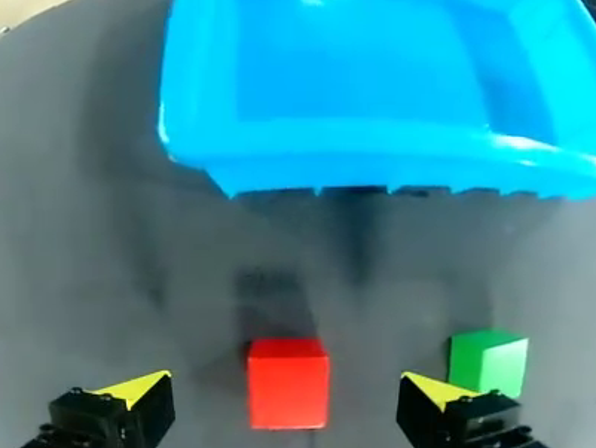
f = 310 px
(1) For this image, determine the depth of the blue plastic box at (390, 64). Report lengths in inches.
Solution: 5.8 inches.
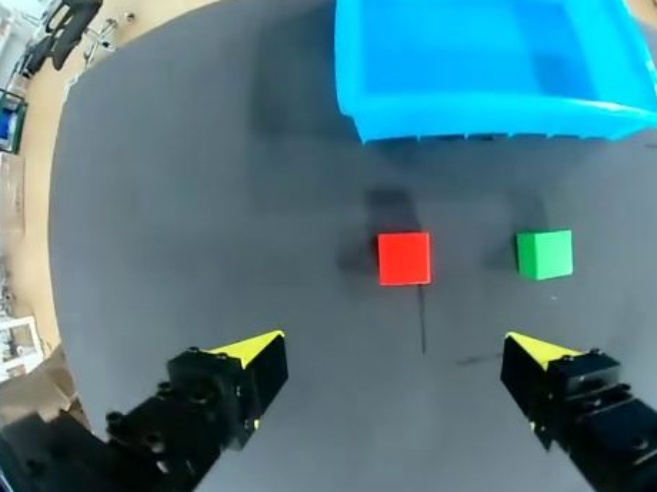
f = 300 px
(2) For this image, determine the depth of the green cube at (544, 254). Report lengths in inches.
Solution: 5.9 inches.
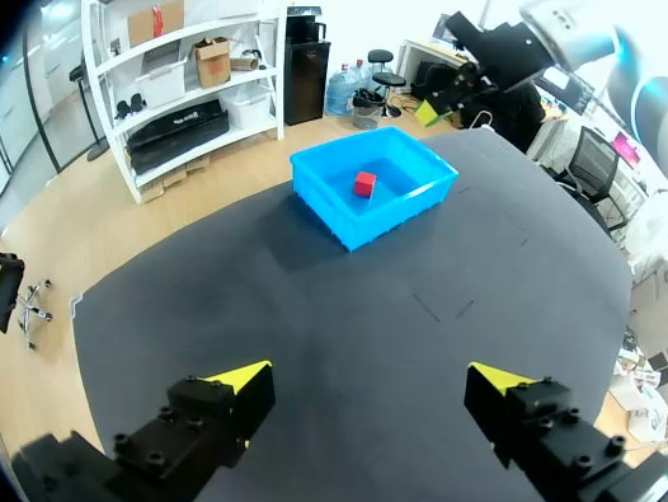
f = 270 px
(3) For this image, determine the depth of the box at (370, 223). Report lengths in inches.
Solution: 13.4 inches.
